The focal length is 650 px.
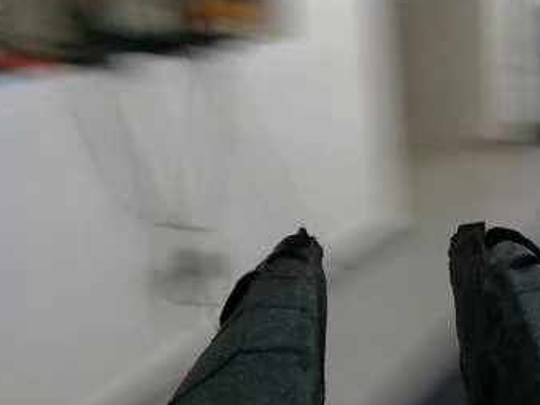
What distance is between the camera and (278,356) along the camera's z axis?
6.9 cm

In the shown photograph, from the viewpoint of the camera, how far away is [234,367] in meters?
0.069

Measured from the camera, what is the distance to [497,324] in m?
0.075

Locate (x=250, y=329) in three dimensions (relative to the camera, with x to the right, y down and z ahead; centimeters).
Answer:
(-0.2, 1.4, 7.4)

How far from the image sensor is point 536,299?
73 millimetres

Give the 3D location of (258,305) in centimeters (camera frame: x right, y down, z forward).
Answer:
(-0.1, 1.2, 7.8)

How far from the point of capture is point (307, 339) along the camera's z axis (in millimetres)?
72

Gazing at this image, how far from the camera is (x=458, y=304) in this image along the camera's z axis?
0.312ft

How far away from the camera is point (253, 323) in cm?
7.5

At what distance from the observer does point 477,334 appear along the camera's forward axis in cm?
8.4

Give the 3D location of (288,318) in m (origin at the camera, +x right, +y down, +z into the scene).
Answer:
(0.002, 0.013, 0.075)

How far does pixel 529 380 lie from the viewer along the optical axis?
0.213ft
